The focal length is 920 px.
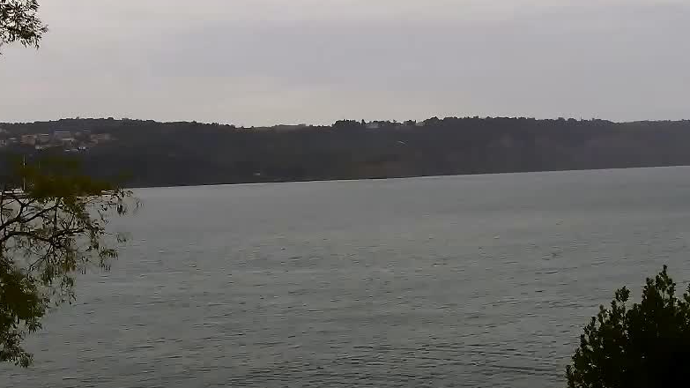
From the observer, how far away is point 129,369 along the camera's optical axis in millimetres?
61784

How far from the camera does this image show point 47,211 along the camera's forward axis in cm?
2322

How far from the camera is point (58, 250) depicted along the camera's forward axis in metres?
23.8

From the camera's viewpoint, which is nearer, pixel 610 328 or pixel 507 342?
pixel 610 328

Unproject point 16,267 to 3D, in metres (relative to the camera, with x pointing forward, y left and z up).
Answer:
(27.88, 9.56, -2.13)

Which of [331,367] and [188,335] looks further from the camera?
[188,335]

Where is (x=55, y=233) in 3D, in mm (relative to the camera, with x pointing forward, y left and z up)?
(23244, 7041, -944)

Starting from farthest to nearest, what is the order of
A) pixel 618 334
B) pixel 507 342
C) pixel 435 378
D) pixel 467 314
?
pixel 467 314
pixel 507 342
pixel 435 378
pixel 618 334

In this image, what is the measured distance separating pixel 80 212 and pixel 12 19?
4.96 metres

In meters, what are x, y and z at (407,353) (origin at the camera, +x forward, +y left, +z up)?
(61.90, -4.21, -10.60)

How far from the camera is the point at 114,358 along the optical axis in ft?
217

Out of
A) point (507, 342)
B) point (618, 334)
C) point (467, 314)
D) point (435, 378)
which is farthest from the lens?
point (467, 314)

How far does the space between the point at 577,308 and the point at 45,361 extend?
40.5 m

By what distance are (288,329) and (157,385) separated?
17897 millimetres

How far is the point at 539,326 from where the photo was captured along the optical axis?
2676 inches

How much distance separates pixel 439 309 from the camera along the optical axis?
261 feet

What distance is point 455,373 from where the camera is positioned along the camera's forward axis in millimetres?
54886

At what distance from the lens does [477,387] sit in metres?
51.2

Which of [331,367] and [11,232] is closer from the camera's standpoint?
[11,232]

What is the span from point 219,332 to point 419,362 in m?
21.0

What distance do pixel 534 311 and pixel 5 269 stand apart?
57.7 meters

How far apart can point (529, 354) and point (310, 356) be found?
1456 cm

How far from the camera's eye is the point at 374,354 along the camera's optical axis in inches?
2450
